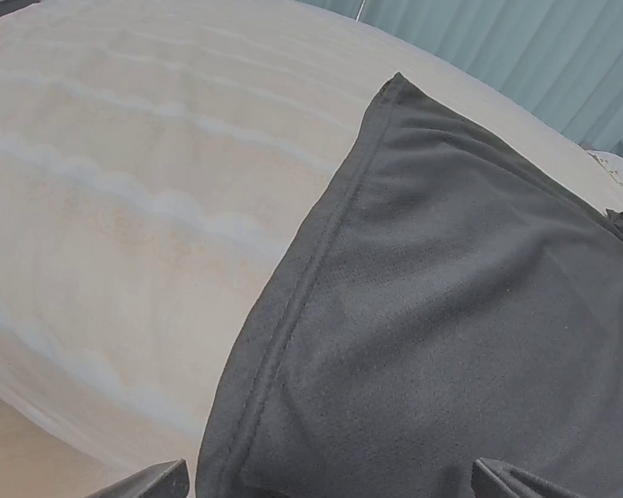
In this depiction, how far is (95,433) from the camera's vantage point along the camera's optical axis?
4.86 inches

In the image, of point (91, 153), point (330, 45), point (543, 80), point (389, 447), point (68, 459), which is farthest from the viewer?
point (543, 80)

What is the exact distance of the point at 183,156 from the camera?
0.504ft

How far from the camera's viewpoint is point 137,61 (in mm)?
237

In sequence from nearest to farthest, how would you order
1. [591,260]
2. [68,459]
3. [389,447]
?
1. [389,447]
2. [591,260]
3. [68,459]

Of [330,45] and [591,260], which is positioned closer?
[591,260]

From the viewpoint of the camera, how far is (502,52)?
1.253 m

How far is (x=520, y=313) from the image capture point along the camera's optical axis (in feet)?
0.474

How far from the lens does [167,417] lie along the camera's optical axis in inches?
3.61

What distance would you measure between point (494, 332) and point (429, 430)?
0.062 m

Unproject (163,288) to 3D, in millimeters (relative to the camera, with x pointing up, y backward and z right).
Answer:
(-13, -105, -53)

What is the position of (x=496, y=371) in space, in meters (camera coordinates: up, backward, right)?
(-0.050, -0.114, 0.080)

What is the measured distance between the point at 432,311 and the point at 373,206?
6.4 cm

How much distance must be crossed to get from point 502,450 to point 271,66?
359mm

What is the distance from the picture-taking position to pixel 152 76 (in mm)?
218

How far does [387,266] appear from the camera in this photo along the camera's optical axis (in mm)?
134

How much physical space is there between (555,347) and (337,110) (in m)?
0.237

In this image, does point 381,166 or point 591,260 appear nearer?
point 381,166

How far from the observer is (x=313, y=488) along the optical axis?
0.263ft

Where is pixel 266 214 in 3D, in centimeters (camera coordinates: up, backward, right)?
(1.5, -13.7, -2.0)

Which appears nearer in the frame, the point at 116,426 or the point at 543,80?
the point at 116,426

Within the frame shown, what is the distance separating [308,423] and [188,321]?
53mm

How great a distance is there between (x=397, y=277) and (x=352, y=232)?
1.13 inches
